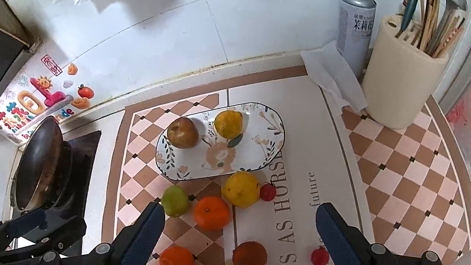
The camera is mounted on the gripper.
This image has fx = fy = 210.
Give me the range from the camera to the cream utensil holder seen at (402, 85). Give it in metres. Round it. 0.28 metres.
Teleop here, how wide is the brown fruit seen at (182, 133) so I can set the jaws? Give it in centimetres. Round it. Looks like 6 centimetres.
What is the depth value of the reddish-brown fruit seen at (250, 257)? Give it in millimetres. About 290 millimetres.
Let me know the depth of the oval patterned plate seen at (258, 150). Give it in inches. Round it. Close to 16 inches.
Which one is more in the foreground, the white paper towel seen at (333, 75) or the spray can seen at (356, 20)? The spray can, I think.
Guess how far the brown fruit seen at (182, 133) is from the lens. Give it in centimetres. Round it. It's about 41 centimetres away.
